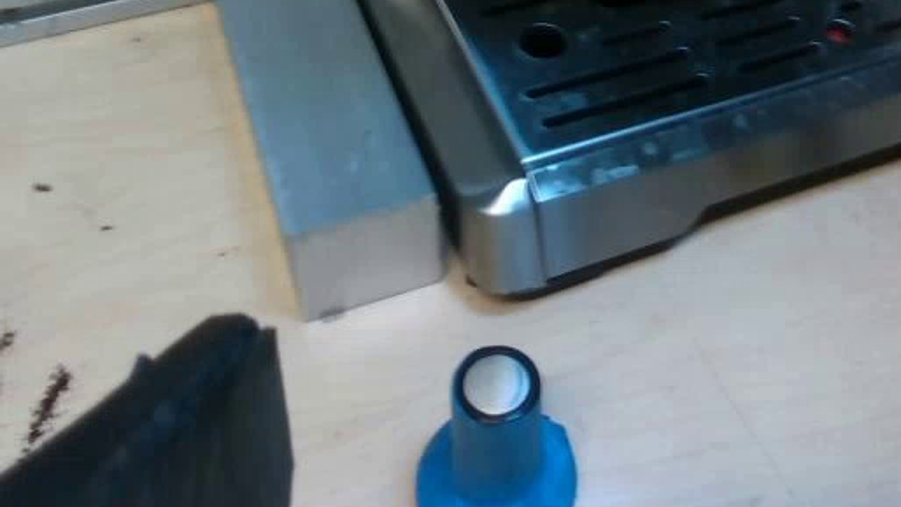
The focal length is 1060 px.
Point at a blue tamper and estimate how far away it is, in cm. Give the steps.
Pixel: (496, 471)
Opposite edges: (430, 442), (568, 442)
Span in the image = 568 - 430 = 138 px
Real span ≈ 4.3 cm
Distance from the camera = focal length · real span / span in the image = 1060 · 4.3 / 138 = 33.0 cm
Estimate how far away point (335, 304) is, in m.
0.379
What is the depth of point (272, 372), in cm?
11.6
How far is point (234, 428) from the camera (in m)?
0.103
